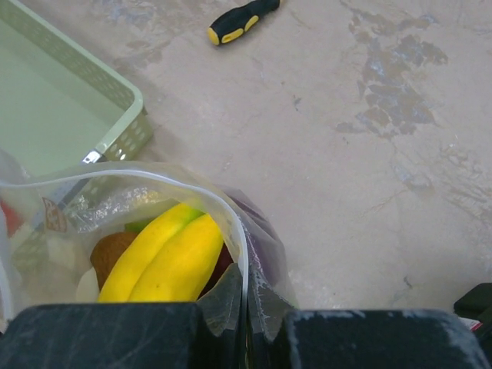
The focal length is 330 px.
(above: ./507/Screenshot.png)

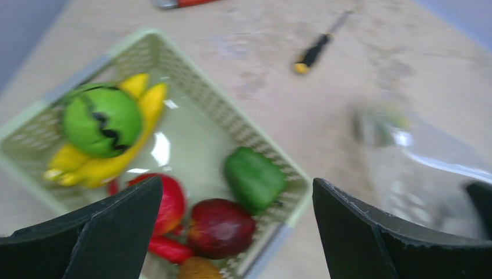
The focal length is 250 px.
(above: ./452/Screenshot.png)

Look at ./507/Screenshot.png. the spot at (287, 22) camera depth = 41.5 centimetres.
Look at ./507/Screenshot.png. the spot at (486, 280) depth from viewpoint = 33.9 centimetres.
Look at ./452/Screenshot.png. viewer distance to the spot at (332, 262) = 11.1 centimetres.
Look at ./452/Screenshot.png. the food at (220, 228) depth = 29.2 centimetres.
